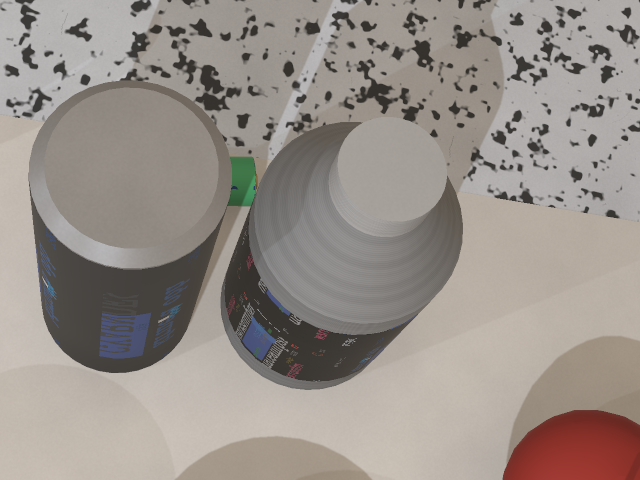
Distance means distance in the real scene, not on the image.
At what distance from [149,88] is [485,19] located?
219mm

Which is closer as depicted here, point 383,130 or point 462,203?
point 383,130

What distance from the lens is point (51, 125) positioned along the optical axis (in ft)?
1.087

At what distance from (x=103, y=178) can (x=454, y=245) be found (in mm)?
109

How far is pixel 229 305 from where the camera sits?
0.439 m

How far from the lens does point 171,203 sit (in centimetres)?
32.9

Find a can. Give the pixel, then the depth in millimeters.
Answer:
(125,220), 325 millimeters

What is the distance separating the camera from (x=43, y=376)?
0.443m

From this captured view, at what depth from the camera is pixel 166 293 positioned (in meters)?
0.358

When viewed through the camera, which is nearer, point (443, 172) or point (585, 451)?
point (443, 172)

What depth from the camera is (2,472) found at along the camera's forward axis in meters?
0.430

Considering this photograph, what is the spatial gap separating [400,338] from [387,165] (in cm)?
14.3

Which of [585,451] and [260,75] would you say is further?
[260,75]

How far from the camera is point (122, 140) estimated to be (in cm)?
33.2

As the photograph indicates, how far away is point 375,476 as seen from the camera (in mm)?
452

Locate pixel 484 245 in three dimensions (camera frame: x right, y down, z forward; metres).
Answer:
(0.063, 0.002, 0.488)

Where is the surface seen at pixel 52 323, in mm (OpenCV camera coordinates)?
(-89, 28, 421)

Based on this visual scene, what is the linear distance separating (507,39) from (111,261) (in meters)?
0.250
